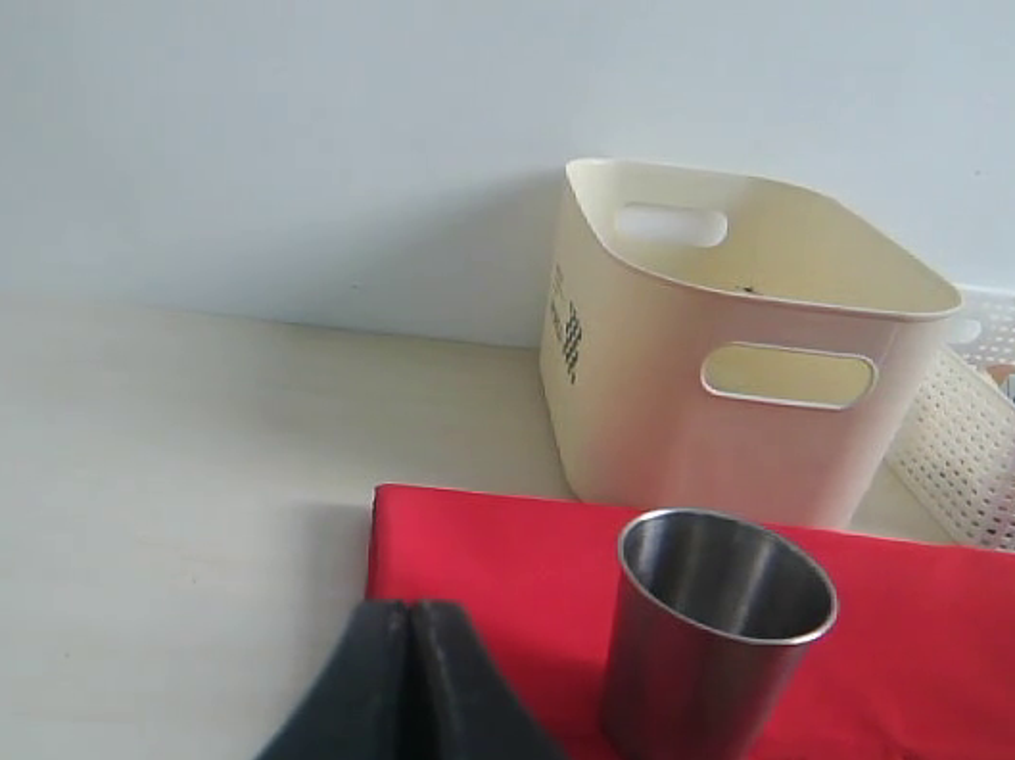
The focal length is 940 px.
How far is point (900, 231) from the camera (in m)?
0.64
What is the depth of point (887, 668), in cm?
40.5
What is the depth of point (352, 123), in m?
0.61
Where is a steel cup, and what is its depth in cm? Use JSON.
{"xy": [718, 645], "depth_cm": 30.5}
